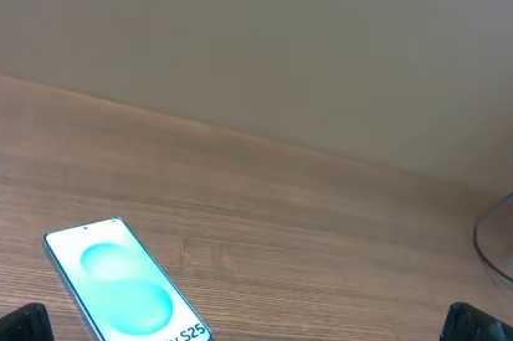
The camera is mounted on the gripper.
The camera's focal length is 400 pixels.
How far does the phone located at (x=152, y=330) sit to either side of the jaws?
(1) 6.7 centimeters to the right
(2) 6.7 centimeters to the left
2
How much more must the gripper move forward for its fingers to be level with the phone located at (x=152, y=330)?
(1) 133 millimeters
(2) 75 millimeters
1
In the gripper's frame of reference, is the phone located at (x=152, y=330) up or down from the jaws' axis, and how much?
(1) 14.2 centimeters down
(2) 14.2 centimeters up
1
